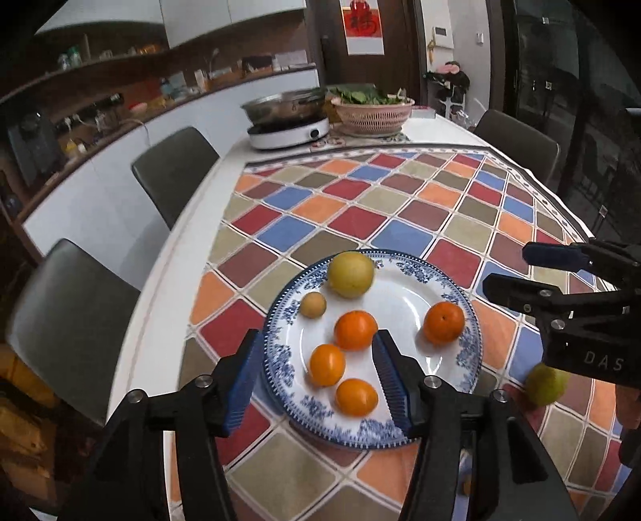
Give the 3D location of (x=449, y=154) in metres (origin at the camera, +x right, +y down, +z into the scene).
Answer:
(0.341, -0.304, 0.518)

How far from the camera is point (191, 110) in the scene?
123.4 cm

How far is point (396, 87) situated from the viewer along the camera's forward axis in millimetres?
1731

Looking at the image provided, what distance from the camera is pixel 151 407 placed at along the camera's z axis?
6.4 centimetres

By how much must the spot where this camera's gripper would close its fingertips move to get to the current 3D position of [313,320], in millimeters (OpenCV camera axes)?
(-4, 16, 123)

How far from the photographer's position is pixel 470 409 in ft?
0.211

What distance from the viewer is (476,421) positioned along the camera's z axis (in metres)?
0.062

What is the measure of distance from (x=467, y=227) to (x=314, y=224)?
240 mm

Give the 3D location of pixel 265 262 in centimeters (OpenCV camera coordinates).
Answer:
(-7.1, -1.3, 33.0)

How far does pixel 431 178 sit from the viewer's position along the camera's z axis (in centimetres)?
42.9

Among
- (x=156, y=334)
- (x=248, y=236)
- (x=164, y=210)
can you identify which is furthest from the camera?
(x=164, y=210)

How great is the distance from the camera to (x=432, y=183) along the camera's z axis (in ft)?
1.370

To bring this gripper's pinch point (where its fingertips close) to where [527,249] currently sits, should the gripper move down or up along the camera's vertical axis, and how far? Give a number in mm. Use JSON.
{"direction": "up", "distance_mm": 52}

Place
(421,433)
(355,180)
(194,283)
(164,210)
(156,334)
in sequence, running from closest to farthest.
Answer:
1. (421,433)
2. (156,334)
3. (194,283)
4. (355,180)
5. (164,210)

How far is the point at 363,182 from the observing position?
1.447ft

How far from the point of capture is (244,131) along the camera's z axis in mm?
1599

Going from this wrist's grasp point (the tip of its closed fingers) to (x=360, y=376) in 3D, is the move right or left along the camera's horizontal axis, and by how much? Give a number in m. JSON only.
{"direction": "right", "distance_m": 0.039}

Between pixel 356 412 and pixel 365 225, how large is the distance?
0.260 meters

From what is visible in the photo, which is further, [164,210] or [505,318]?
[164,210]

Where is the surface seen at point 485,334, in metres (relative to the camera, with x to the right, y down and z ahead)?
(0.178, 0.066, 0.212)

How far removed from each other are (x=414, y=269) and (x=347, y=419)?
0.586ft

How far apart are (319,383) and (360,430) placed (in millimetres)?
54

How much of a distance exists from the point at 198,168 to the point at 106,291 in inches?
20.09

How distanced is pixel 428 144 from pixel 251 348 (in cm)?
69.1

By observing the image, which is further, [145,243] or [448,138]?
[145,243]

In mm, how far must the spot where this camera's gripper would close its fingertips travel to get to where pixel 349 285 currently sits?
117

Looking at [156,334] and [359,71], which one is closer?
[156,334]
